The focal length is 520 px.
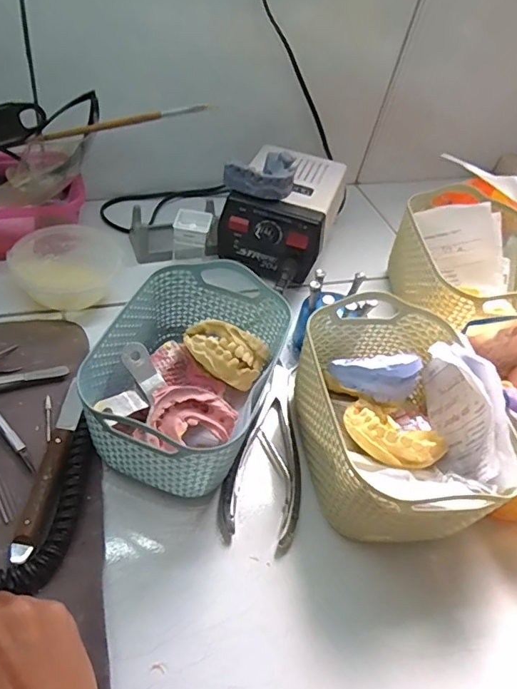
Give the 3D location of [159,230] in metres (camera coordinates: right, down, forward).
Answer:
(-0.116, -0.127, 0.577)

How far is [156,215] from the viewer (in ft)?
1.968

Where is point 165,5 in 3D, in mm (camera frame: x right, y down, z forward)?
(-95, -328, 511)

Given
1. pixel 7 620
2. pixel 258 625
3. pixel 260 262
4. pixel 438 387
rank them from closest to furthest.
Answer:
pixel 7 620, pixel 258 625, pixel 438 387, pixel 260 262

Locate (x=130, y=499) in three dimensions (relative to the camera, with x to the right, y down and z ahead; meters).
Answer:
(-0.095, 0.114, 0.362)

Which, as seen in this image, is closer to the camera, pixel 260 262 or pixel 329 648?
pixel 329 648

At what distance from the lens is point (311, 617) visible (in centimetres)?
33.2

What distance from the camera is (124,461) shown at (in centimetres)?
34.2

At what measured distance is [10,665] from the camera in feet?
0.701

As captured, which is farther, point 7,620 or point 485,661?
point 485,661

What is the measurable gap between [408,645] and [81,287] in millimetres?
381

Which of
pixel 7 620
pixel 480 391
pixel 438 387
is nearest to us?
pixel 7 620

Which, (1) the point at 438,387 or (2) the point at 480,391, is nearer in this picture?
(2) the point at 480,391

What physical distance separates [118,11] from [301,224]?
0.264 metres

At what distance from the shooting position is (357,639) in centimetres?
32.9

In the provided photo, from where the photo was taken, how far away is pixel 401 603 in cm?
34.9

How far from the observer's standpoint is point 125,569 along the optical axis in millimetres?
324

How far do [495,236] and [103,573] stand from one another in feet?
1.454

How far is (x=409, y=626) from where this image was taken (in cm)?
34.0

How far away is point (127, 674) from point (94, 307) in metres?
0.311

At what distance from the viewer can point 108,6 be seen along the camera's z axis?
479mm

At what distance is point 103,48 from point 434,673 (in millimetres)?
582

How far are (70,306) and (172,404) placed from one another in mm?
171
